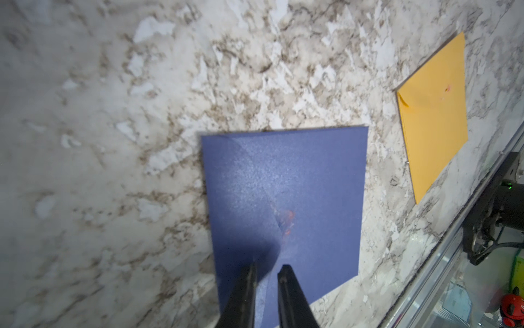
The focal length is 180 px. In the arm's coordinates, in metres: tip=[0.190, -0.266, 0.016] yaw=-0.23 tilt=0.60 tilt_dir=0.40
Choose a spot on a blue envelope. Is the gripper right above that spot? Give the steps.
Blue envelope: at (298, 175)
Spot straight below the gripper: (264, 270)
Gap right in the image ≈ 0.020 m
Gap up in the image ≈ 0.045 m
Image right, in the arm's axes = (cos(yaw), sin(yaw)) = (cos(-0.23), sin(-0.23)) = (0.974, -0.228)
Image up, in the arm's axes = (-sin(yaw), cos(yaw)) = (0.228, 0.974)
Move = gap right * image right + gap up * image up = 0.020 * (0.974, -0.228) + 0.045 * (0.228, 0.974) = (0.030, 0.039) m
Goal = tip + move = (0.190, -0.266) + (0.030, 0.039) = (0.220, -0.227) m
Distance to move = sqrt(0.030^2 + 0.039^2) = 0.049 m
Lined up (within 0.02 m)? 0.049 >= 0.02, so no
